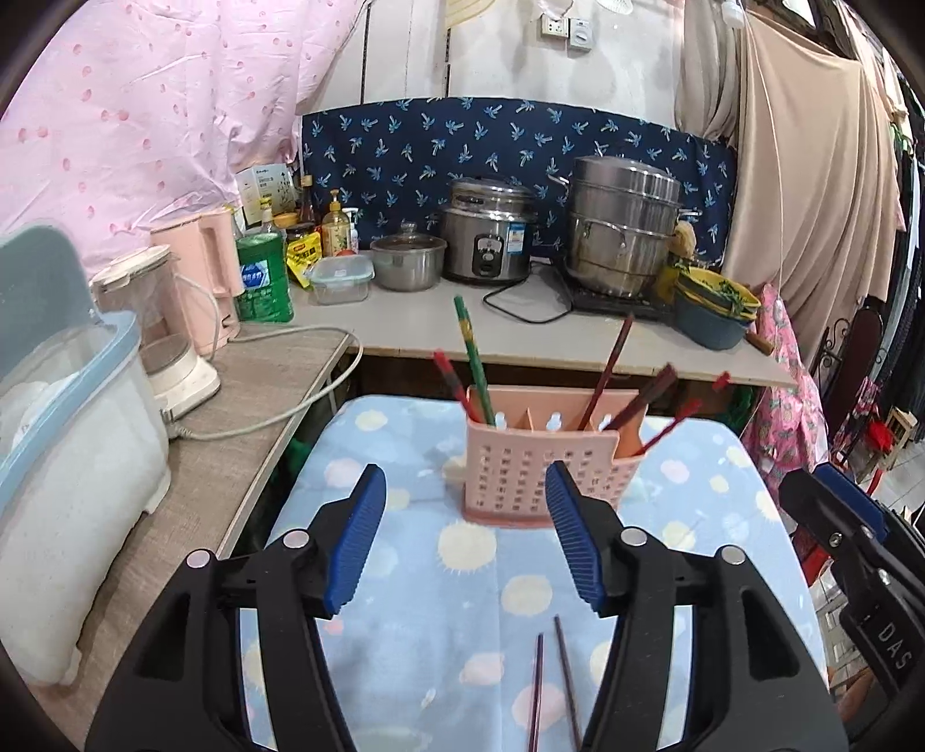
the small pot seen at x=406, y=260 est. width (centimetres) ... 17.8
the rice cooker z distance from camera (centimetres) ... 77.2
camera-nearest of the small pot seen at x=406, y=260 and the green chopstick ... green chopstick
